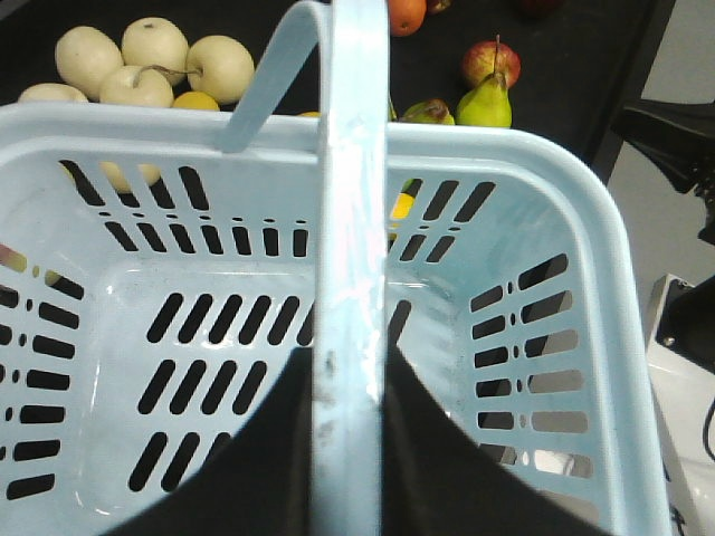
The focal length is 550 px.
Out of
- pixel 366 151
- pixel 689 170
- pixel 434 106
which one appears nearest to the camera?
pixel 366 151

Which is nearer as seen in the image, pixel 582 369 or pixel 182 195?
pixel 582 369

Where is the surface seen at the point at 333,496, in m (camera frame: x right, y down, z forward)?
(-0.002, 0.041, 0.091)

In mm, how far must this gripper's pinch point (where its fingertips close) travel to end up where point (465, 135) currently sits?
135

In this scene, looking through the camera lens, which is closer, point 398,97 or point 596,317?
point 596,317

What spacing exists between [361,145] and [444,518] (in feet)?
0.23

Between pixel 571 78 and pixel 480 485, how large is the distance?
33.56 inches

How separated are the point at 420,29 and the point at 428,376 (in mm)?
636

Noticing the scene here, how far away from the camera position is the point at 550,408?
9.48 inches

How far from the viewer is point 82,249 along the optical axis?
296 millimetres

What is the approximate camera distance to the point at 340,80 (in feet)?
0.38

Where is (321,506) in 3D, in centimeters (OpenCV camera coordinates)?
(-0.4, 4.2, 9.0)

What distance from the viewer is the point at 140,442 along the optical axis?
312 mm

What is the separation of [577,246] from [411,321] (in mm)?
143

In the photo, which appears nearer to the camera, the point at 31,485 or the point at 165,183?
the point at 165,183

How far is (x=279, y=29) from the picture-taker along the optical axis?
145mm

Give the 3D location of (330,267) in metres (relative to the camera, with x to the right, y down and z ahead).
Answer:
(-0.003, 0.004, 0.104)

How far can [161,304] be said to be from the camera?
0.34 meters

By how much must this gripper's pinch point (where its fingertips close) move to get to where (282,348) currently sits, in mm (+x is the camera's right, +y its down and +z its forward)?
(-39, 35, 225)

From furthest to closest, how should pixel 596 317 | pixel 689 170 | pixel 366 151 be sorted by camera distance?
pixel 689 170 > pixel 596 317 > pixel 366 151

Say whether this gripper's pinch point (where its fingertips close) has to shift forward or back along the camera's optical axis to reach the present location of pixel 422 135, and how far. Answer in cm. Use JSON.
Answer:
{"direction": "forward", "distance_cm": 10.2}

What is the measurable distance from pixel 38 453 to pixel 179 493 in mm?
271

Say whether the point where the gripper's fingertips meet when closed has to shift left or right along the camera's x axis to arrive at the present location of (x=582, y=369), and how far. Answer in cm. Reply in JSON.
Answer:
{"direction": "right", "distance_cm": 9.3}

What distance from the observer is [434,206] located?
0.29m

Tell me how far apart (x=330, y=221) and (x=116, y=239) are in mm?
239

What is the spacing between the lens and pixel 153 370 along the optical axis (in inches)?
12.78

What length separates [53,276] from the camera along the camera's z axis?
0.29m
